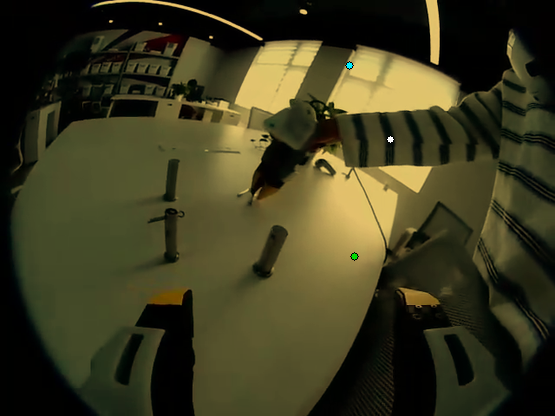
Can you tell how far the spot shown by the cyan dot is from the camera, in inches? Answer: 82.7
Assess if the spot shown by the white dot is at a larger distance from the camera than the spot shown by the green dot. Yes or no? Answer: No.
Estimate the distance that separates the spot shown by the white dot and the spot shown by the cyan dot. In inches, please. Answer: 116.4
